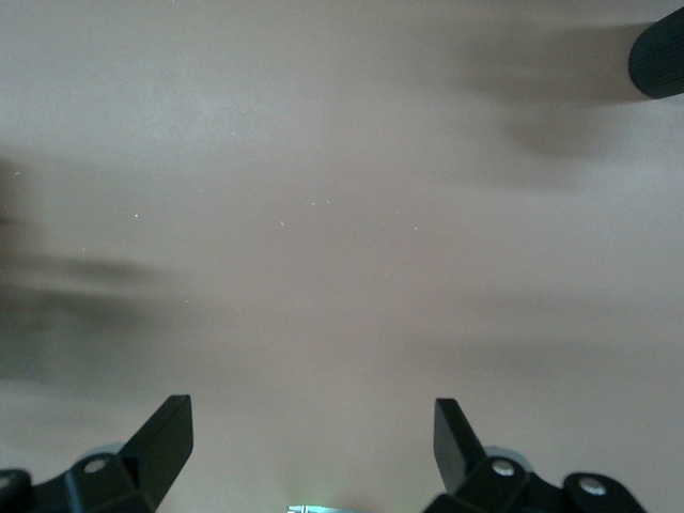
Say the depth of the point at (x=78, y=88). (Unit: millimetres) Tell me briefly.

About 586 millimetres.

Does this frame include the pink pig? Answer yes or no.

No

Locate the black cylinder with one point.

(x=657, y=55)

